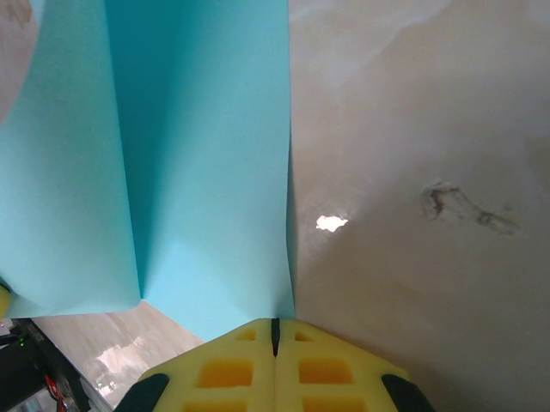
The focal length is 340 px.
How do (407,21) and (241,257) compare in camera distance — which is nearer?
(407,21)

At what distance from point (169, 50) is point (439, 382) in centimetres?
9.7

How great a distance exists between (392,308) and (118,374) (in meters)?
0.222

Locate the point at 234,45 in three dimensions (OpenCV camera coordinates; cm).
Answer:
(-0.9, -3.5, 7.1)

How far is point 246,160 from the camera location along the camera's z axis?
0.081m

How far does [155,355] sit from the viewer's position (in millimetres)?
167

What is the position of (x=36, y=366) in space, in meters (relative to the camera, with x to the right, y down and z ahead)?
(-0.261, 0.172, 0.366)

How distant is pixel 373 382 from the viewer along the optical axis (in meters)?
0.061

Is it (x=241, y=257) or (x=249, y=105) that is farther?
(x=241, y=257)

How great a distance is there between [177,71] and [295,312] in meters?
0.069

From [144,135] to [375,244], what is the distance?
0.252 feet

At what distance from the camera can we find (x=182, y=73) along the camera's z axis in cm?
8.4

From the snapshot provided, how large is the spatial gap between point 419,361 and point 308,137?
51 millimetres

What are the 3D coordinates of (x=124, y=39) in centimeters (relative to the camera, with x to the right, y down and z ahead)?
(-4.2, -4.8, 9.4)

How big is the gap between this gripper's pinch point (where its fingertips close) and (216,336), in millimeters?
35

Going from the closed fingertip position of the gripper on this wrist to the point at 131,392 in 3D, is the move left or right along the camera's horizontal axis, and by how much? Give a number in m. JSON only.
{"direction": "left", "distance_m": 0.026}

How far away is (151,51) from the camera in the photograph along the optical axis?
3.48 inches

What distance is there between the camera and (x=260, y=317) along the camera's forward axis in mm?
99

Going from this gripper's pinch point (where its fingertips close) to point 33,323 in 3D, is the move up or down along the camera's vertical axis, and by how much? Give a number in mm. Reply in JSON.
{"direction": "down", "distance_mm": 97}

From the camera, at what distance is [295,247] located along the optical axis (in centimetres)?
8.0

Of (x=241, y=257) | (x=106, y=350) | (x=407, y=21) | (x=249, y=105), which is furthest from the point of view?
(x=106, y=350)

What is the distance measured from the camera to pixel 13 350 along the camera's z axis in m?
0.364

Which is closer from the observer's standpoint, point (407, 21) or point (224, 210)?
point (407, 21)

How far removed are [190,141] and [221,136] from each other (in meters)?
0.013

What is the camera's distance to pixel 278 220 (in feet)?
0.266

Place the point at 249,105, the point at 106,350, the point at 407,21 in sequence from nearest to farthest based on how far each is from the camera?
the point at 407,21, the point at 249,105, the point at 106,350

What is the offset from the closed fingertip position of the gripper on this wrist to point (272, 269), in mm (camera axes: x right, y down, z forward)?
(-1, -20, -5)
